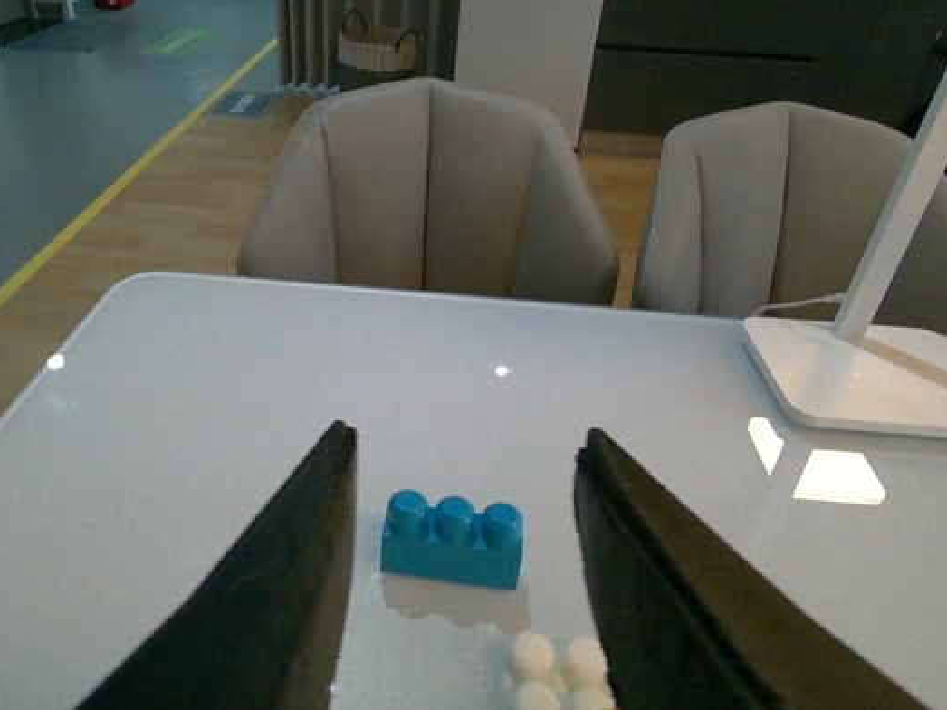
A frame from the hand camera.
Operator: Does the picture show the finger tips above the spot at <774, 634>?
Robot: yes
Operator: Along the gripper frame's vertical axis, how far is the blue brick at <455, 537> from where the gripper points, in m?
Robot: 0.300 m down
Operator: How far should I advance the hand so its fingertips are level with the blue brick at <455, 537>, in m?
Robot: 0.251 m
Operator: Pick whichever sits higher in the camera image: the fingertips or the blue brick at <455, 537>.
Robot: the fingertips
